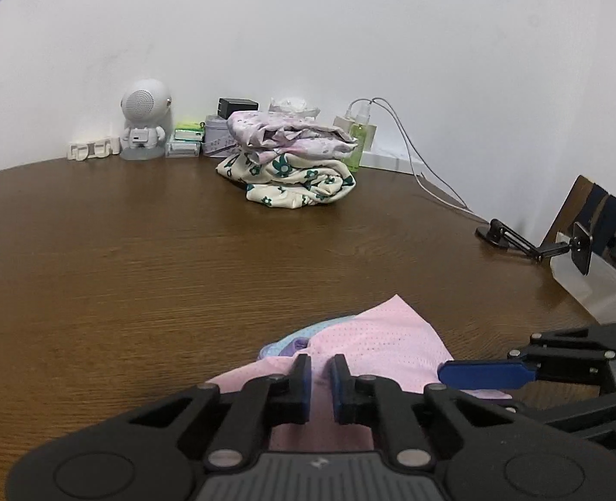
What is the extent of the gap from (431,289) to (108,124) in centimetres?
57.0

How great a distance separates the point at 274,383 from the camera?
9.9 cm

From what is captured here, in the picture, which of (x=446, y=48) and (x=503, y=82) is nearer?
(x=446, y=48)

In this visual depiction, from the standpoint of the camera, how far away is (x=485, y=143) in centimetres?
75.6

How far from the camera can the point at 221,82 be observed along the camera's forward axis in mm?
505

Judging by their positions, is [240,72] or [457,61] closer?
[240,72]

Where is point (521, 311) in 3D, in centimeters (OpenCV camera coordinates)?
(22.7, 5.9, 28.4)

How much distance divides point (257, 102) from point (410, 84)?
328mm

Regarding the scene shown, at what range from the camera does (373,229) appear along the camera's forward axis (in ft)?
1.208

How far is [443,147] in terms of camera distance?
72.4 centimetres

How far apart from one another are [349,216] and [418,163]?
0.370 m

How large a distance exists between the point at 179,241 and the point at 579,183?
94.0cm

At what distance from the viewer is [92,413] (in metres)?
0.124

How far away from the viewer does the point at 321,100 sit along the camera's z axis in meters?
0.580

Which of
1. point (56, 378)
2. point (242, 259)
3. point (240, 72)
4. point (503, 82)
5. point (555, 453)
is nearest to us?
point (555, 453)

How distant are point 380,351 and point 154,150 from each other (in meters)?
0.477

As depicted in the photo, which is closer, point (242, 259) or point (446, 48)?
point (242, 259)

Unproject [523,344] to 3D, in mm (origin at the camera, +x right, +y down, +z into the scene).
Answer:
(196, 81, 236)

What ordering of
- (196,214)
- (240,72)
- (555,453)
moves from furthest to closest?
1. (240,72)
2. (196,214)
3. (555,453)

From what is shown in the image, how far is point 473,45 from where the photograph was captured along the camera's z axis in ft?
1.920

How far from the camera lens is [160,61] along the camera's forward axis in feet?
1.453

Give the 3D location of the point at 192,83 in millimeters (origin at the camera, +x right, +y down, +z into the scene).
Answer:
(-203, -297, 486)

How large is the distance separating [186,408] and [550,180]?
51.40 inches
